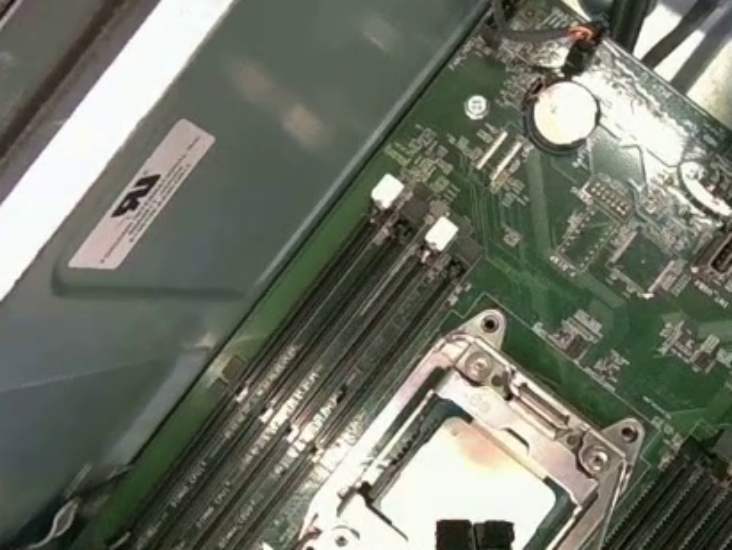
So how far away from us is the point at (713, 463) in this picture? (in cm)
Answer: Somewhere near 19.9 centimeters.
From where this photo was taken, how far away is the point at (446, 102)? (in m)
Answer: Its depth is about 0.226 meters.
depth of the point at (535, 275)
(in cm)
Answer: It's roughly 22.1 centimeters from the lens.
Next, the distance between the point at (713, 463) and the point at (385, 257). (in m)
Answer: Approximately 0.117 meters.
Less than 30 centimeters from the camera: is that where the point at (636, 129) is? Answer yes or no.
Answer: yes
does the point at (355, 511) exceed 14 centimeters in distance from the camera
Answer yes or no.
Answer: yes
